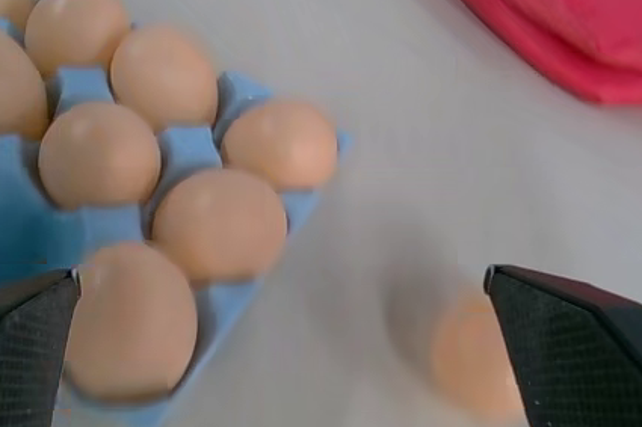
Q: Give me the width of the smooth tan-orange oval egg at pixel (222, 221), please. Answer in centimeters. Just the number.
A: 4.0
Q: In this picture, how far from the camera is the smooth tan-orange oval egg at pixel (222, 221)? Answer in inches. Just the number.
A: 6.7
